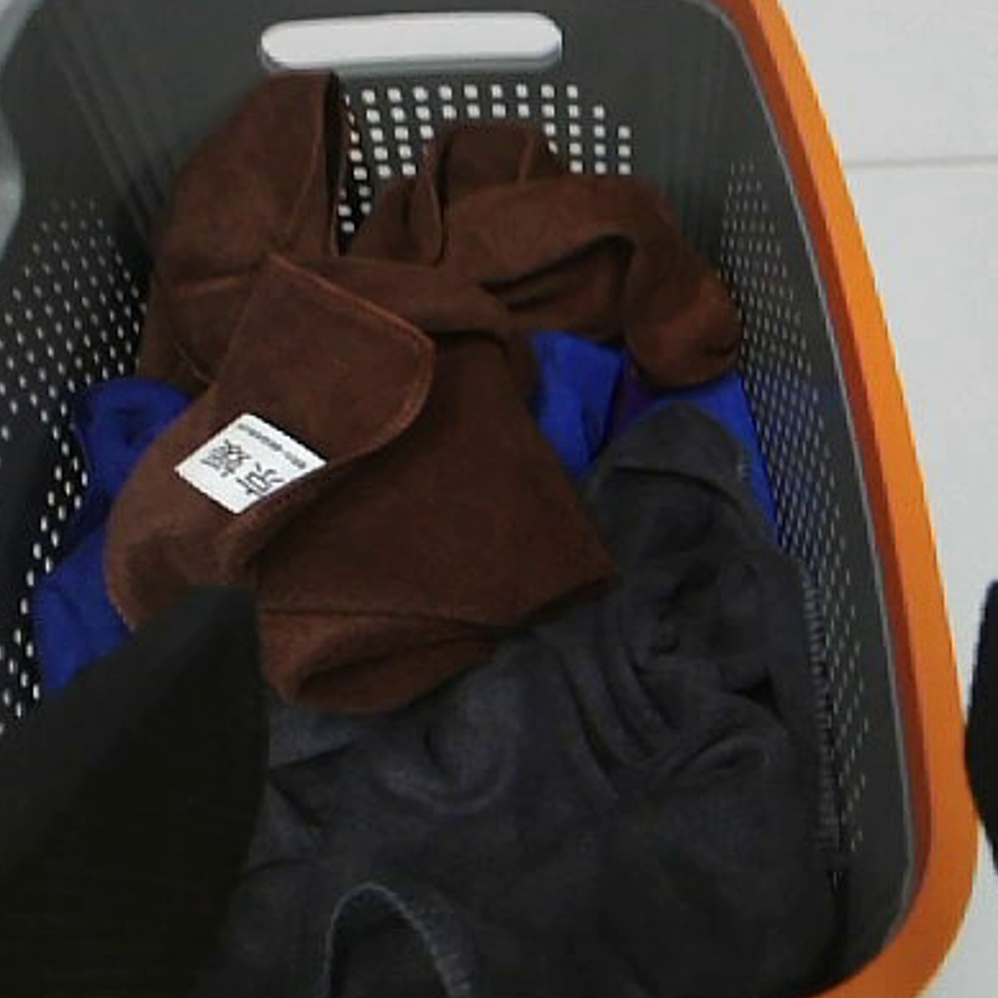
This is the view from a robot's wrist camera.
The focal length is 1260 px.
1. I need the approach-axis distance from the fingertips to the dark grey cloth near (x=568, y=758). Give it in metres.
Around 0.202 m
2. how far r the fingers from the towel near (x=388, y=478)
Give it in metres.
Around 0.263 m
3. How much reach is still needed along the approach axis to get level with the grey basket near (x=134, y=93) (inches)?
Around 15.0 in
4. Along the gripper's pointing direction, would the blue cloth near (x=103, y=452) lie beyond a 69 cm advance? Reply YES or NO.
NO
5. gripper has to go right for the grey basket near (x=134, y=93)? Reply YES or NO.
NO
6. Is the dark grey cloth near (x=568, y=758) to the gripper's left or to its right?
Left
